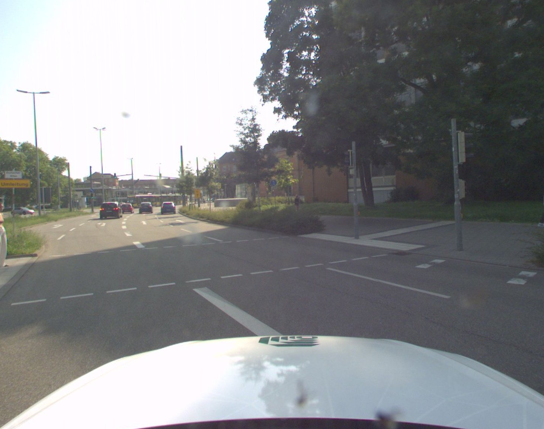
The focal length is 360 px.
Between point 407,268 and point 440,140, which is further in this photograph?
point 440,140

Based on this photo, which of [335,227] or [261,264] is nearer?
[261,264]

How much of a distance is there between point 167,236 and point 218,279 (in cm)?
1086

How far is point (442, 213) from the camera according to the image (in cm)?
1749

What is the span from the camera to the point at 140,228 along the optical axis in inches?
910

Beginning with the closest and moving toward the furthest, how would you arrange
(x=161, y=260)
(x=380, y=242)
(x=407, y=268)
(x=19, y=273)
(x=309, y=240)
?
1. (x=407, y=268)
2. (x=19, y=273)
3. (x=161, y=260)
4. (x=380, y=242)
5. (x=309, y=240)

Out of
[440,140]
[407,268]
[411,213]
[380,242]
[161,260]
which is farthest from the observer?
[411,213]

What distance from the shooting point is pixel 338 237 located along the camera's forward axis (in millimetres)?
13745

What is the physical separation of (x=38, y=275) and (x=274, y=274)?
534cm

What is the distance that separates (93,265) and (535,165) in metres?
23.3

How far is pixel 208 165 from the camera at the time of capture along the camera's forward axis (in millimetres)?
31406

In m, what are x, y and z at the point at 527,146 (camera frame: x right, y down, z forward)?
(13.48, -3.53, 18.42)

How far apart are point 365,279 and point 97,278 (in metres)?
5.45

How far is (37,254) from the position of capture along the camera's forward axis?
1112cm

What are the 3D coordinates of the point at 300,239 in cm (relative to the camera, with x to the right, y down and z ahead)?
(111, 95, 1409)

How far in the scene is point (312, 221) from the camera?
16.4m

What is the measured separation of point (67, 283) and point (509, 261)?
928 cm

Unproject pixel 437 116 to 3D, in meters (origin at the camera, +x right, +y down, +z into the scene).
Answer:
(7.93, -4.62, 16.77)

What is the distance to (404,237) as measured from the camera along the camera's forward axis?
1251 cm

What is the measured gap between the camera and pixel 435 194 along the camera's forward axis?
31.9 metres

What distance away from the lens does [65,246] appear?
45.8 feet

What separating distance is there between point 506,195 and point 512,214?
15.9 meters

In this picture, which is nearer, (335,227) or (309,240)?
(309,240)
